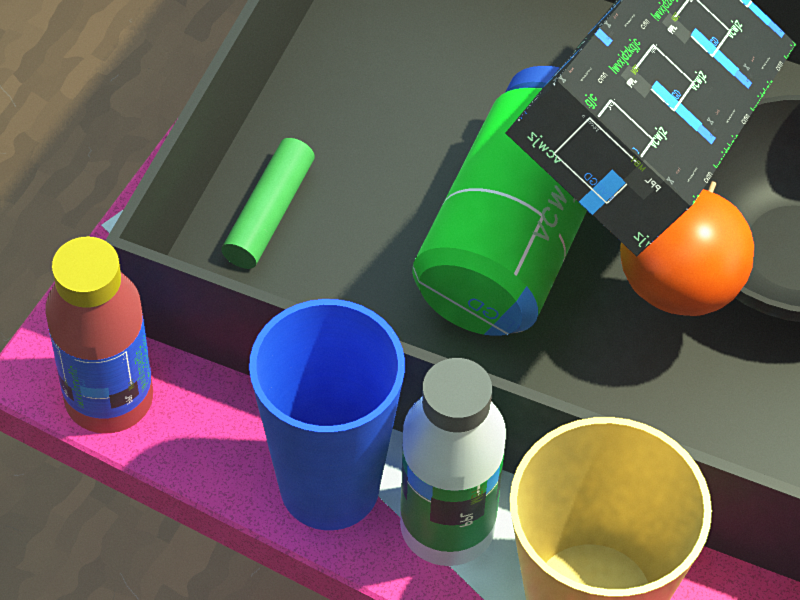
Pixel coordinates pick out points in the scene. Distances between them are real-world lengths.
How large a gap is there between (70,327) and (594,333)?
0.884 feet

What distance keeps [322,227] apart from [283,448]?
19.1 cm

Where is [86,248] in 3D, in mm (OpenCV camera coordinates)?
(-142, -23, 1066)

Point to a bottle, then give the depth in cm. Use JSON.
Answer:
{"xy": [452, 465], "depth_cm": 103.3}

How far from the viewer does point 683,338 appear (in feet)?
3.867

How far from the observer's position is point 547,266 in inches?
45.04

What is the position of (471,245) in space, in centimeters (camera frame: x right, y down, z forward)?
(3.4, -2.6, 112.7)

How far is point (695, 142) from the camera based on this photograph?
1.062 m

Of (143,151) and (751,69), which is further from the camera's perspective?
(143,151)

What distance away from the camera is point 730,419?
115.4cm

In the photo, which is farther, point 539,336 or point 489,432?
point 539,336

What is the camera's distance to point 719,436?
3.768 feet

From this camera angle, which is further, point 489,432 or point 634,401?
point 634,401

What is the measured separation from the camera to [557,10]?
1.292 metres

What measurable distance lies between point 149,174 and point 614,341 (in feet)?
0.807

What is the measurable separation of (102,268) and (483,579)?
0.232m

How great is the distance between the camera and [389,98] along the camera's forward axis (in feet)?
4.126

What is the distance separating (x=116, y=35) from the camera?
2.069m
